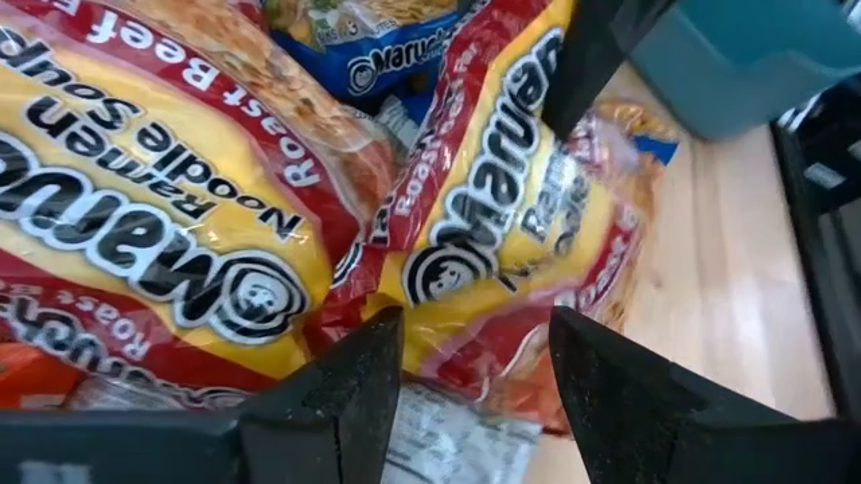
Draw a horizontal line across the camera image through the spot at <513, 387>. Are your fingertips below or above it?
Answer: above
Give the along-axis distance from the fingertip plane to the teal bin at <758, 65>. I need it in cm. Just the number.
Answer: 20.1
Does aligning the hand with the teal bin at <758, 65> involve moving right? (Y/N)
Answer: Y
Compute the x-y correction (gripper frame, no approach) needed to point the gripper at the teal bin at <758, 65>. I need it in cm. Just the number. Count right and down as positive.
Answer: (19.5, -7.1)
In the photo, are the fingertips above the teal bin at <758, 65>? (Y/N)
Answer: N
